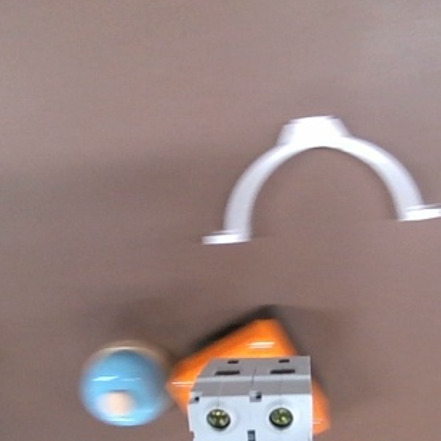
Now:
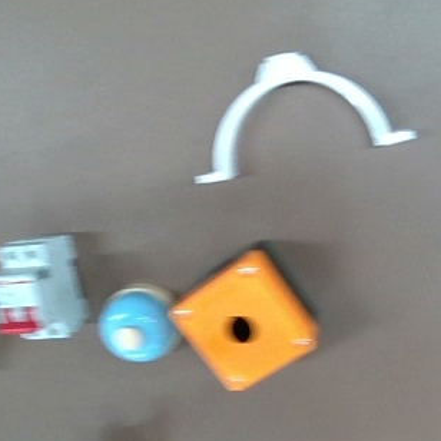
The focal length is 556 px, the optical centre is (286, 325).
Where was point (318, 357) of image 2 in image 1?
hidden
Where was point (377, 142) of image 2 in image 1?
[404, 216]
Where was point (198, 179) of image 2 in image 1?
[206, 239]
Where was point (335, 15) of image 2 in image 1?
[372, 80]
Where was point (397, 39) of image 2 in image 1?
[434, 112]
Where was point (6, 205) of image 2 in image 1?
out of view
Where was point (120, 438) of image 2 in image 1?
out of view
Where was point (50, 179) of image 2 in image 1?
[38, 223]
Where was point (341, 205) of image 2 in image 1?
[358, 275]
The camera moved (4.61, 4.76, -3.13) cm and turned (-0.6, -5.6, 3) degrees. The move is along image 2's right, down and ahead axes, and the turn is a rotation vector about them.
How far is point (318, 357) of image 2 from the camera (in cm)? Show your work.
In image 1: hidden, so can't triangulate
Depth by eye ~ 47.0 cm
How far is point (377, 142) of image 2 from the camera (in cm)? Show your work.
In image 1: (404, 216)
Lens distortion: small
Without the rotation = (404, 216) rotated by (0.6, 5.6, -3) degrees = (456, 199)
Disparity in x = 456 - 377 = 79 px
Pixels from centre = 456 - 286 = 170 px
Depth = (focal length * move right - pixels from centre * move ahead) / disparity = (556 * 4.61 - 170 * (-3.13)) / 79 = (2563.16 - (-532.1)) / 79 = 3095.26 / 79 = 39.2 cm
